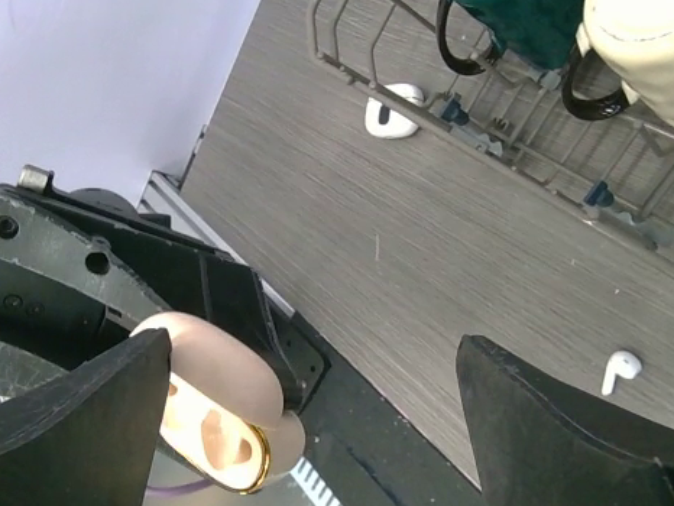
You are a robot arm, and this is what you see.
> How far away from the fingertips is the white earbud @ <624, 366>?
10.9 inches
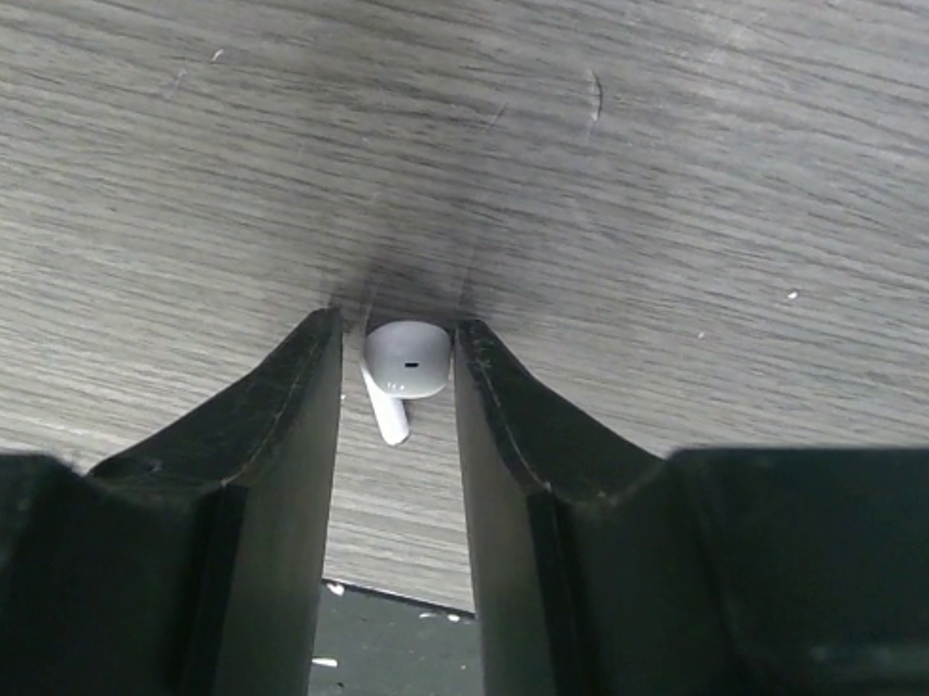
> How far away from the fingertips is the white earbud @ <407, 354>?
0.3 inches
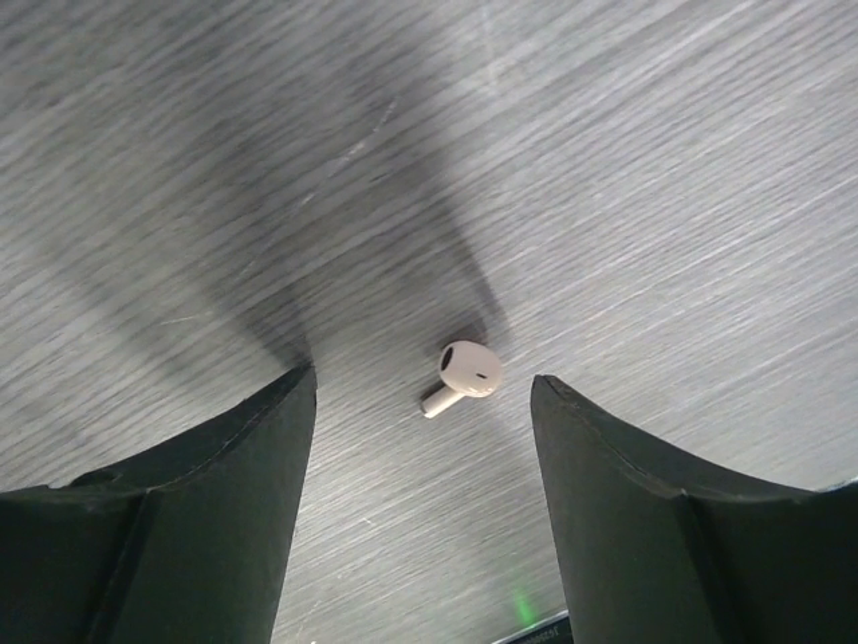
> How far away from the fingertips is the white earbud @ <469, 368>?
0.6 inches
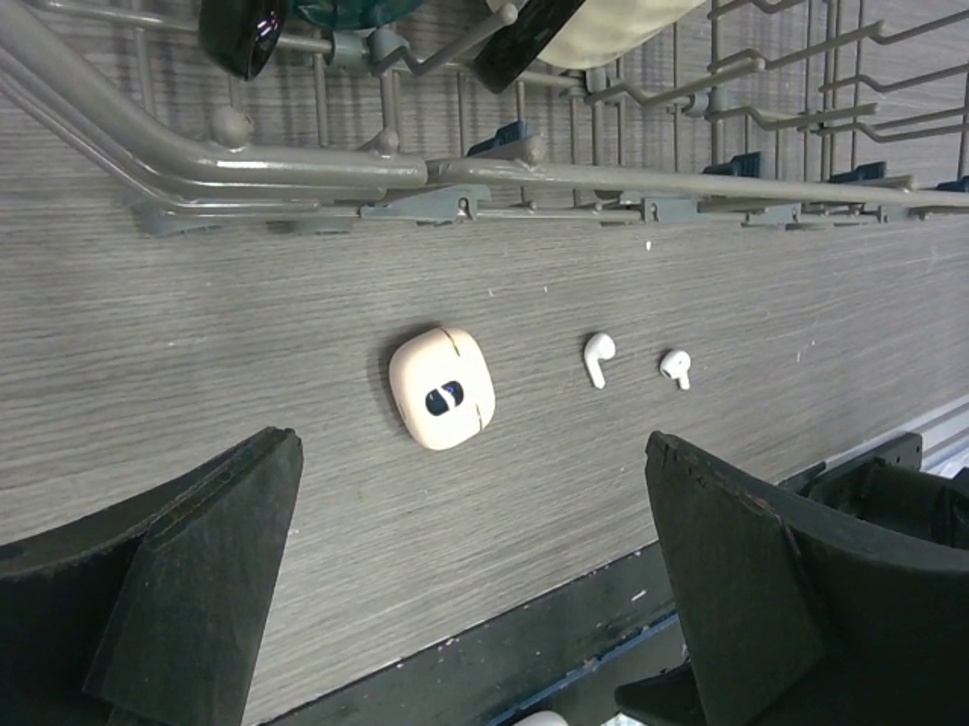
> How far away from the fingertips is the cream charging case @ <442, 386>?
4.3 inches
